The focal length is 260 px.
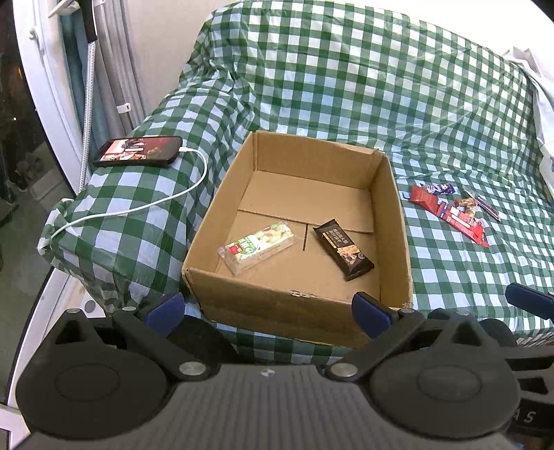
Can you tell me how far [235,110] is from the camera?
63.1cm

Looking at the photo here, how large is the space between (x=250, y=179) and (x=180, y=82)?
0.52m

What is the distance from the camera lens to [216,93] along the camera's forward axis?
594 mm

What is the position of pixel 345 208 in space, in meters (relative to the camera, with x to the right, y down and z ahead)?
(0.153, -0.046, 0.502)

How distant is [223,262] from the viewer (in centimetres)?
41.1

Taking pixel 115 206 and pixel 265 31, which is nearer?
pixel 115 206

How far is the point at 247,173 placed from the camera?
514 mm

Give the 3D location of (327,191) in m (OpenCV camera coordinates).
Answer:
(0.123, -0.084, 0.532)

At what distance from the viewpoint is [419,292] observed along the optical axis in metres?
0.40

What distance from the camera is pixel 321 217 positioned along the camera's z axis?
1.589 feet

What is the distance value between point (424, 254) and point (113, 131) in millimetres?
1000

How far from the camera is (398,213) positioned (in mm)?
365

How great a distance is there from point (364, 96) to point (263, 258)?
58.3 centimetres

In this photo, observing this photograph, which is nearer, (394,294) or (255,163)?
(394,294)

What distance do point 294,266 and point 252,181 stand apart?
22.3cm

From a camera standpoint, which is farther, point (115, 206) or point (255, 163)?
point (255, 163)

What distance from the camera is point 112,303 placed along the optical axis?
33.3cm
